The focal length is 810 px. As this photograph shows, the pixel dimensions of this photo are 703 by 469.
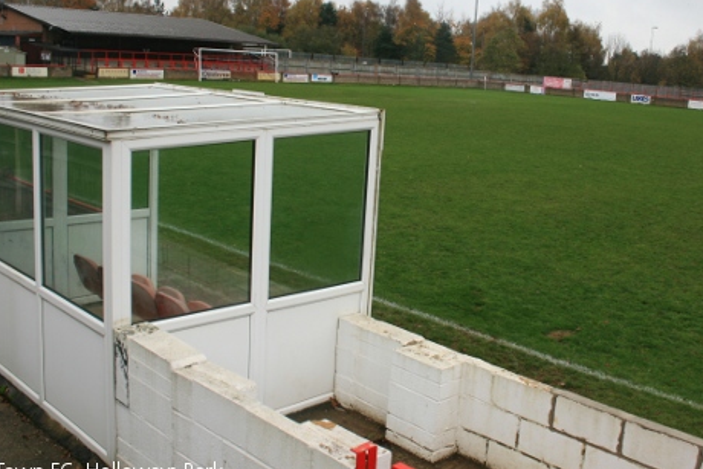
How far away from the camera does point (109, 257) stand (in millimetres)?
5793

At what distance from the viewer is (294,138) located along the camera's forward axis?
6.63 m

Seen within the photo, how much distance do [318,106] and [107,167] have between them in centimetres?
241

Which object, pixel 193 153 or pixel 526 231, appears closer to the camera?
pixel 193 153

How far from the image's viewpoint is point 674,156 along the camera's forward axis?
25.8m

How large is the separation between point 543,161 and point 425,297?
13.5 m

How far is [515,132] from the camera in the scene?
30351 millimetres

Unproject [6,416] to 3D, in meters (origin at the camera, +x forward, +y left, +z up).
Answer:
(6.92, 2.84, -1.50)

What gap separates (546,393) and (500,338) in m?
3.44

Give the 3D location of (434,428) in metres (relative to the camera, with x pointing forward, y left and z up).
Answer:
(6.39, -0.65, -1.52)

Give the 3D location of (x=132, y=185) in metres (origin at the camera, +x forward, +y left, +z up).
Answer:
(6.02, 1.60, 0.36)

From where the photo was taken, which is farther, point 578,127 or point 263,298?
point 578,127

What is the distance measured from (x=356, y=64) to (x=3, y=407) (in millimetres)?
64563

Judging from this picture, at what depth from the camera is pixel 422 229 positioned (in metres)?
14.2

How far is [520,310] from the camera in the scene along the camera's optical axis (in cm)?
1017

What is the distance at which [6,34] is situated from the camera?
58270mm

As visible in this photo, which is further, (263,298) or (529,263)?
(529,263)

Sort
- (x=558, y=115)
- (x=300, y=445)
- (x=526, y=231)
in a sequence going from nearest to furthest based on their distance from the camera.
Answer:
(x=300, y=445) < (x=526, y=231) < (x=558, y=115)

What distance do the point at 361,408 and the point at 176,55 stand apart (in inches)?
2174

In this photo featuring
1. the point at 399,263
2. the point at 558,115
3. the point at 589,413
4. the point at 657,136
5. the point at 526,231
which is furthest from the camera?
the point at 558,115

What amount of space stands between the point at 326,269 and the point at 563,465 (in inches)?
102

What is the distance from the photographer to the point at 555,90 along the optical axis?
62441mm

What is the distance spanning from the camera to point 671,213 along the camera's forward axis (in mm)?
16707
